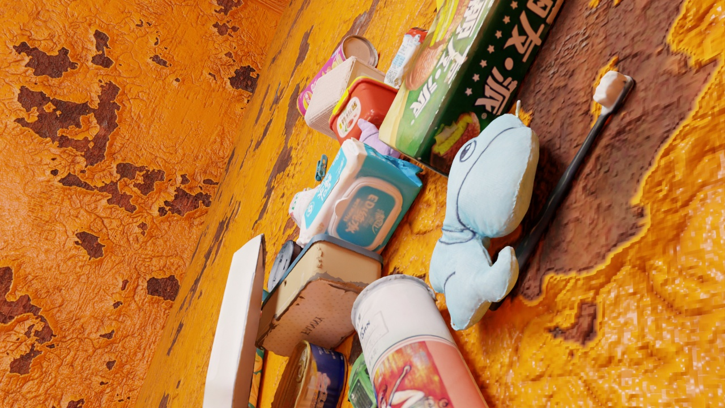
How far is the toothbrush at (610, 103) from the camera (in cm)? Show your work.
Opposite edges: (622, 74), (515, 253)
Actual size parallel to the image plane ≈ 14.1 cm
Size in pixels = sqrt((622 - 515)^2 + (253 - 74)^2) = 209 px
Focal length ≈ 520 px
Distance from the camera = focal length * actual size / size in pixels = 520 * 14.1 / 209 = 35.1 cm
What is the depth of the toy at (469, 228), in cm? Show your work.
Opposite edges: (501, 115), (463, 330)
Actual size parallel to the image plane ≈ 16.2 cm
Size in pixels = sqrt((501 - 463)^2 + (330 - 115)^2) = 218 px
Distance from the camera = focal length * actual size / size in pixels = 520 * 16.2 / 218 = 38.6 cm
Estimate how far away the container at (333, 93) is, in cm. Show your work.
Opposite edges: (364, 62), (311, 128)
Actual size parallel to the image plane ≈ 12.7 cm
Size in pixels = sqrt((364 - 311)^2 + (128 - 62)^2) = 85 px
Distance from the camera = focal length * actual size / size in pixels = 520 * 12.7 / 85 = 77.7 cm
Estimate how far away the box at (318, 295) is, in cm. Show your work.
Opposite edges: (339, 238), (281, 356)
Actual size parallel to the image plane ≈ 14.3 cm
Size in pixels = sqrt((339 - 281)^2 + (356 - 238)^2) = 131 px
Distance from the camera = focal length * actual size / size in pixels = 520 * 14.3 / 131 = 56.8 cm
